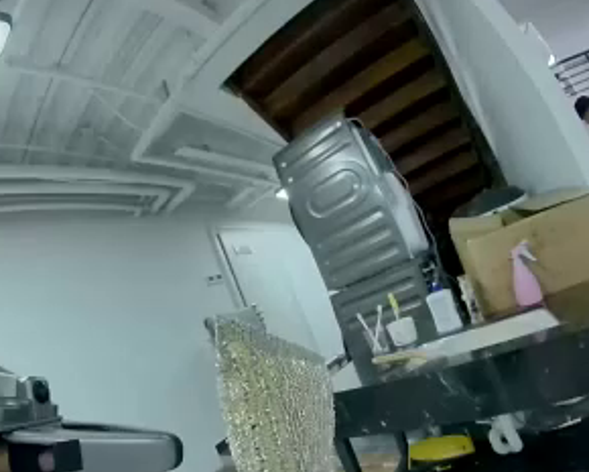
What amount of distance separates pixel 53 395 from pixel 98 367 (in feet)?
1.20

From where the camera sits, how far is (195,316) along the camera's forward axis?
2610mm

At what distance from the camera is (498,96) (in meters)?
1.72

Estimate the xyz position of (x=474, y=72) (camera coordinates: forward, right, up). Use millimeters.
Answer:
(1939, 1198, 1177)

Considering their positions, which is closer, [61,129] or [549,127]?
[549,127]

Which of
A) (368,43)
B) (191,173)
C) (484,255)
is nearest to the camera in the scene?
(484,255)

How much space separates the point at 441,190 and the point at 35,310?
11.871 ft

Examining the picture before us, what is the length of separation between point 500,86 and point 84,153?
2824 millimetres

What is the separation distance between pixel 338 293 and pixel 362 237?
0.32 meters

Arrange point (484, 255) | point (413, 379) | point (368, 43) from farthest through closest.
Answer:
point (368, 43) > point (484, 255) > point (413, 379)

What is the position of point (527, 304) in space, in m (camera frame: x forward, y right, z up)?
(0.876, 0.783, -0.186)

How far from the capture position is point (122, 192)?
2335 mm

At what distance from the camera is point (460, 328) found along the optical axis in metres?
0.98

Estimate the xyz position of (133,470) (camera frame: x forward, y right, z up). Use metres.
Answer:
(0.122, -0.090, -0.121)

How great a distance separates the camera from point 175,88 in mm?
1863

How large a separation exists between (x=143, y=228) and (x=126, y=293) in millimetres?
667

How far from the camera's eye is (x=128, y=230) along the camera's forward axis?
254.7cm

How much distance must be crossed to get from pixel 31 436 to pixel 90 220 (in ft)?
8.86

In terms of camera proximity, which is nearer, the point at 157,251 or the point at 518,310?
the point at 518,310

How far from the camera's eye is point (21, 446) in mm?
104

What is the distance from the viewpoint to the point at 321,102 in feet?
7.82

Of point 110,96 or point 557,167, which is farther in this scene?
point 110,96

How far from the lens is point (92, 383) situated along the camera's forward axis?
1.69 m
